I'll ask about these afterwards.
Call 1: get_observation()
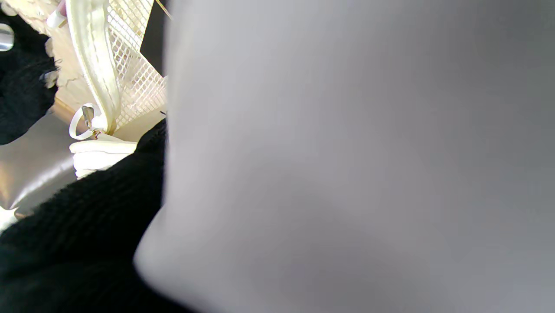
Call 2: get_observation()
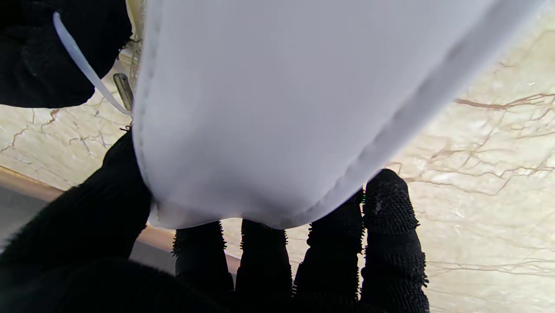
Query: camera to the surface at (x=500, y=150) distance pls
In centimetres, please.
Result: It's roughly 16.6 centimetres from the lens.
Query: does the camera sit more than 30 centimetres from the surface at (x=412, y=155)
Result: no
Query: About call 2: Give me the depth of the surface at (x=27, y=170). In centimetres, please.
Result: Roughly 45.6 centimetres.
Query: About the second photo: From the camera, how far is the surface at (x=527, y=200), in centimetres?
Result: The depth is 18.6 centimetres.
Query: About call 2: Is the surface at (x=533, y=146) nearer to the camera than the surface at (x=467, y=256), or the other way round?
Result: The surface at (x=533, y=146) is closest.
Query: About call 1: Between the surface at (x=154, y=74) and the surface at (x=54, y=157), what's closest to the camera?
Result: That's the surface at (x=154, y=74).
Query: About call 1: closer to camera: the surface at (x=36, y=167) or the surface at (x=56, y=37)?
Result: The surface at (x=56, y=37) is in front.
